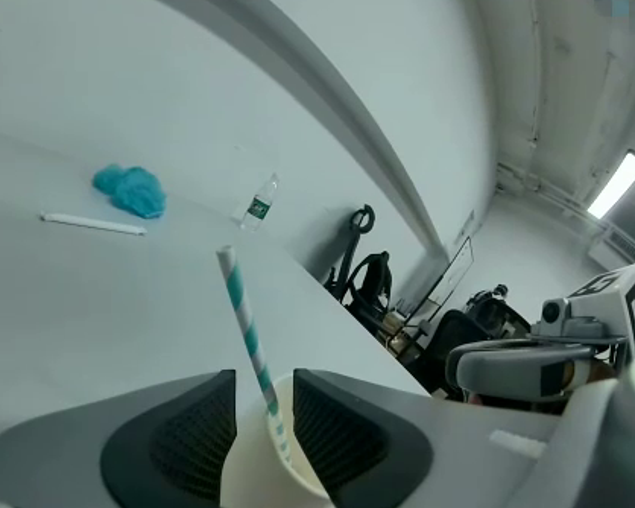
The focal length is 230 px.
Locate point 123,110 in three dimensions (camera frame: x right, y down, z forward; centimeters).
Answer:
(-57.9, -47.8, 49.5)

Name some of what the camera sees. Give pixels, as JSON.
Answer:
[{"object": "paper cup", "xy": [263, 488]}, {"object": "striped straw", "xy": [246, 323]}]

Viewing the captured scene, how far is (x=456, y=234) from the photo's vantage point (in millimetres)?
3121

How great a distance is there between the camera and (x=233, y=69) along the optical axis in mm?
670

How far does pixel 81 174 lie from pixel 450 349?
1.534 metres

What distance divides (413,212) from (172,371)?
2314 millimetres

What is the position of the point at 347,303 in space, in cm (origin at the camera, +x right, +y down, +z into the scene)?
(21.8, 35.0, 164.6)

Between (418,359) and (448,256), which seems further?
(448,256)

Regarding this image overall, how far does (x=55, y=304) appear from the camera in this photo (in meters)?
0.120

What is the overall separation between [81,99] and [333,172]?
1.158 m

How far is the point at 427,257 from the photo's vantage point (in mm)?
3197

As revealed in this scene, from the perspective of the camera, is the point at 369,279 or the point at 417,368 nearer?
the point at 417,368

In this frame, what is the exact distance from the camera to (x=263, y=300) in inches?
15.97

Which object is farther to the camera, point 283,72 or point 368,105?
point 368,105

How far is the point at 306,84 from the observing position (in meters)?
0.888

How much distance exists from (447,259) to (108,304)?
402.8 centimetres

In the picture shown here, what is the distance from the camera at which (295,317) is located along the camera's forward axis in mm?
429

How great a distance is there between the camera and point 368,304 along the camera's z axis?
4.368 feet
